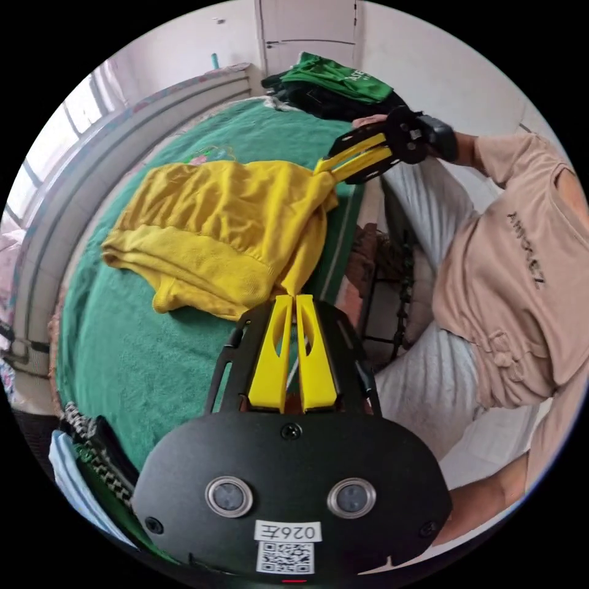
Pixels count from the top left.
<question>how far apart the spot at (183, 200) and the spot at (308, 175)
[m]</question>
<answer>0.220 meters.</answer>
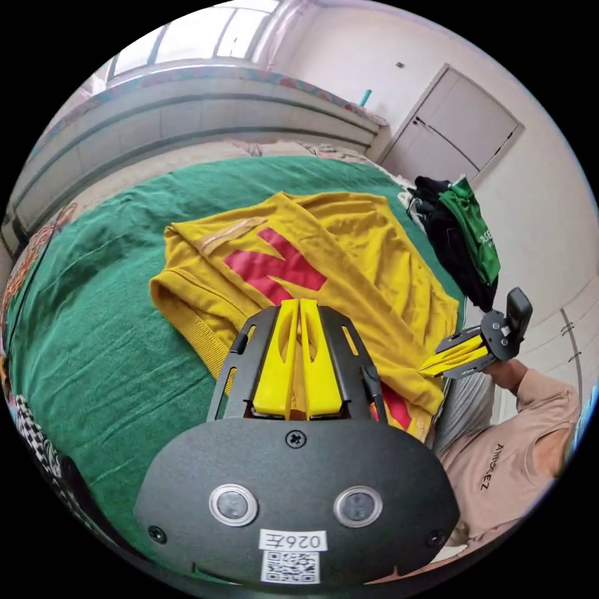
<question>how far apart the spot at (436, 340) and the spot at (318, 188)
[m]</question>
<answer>0.461 meters.</answer>
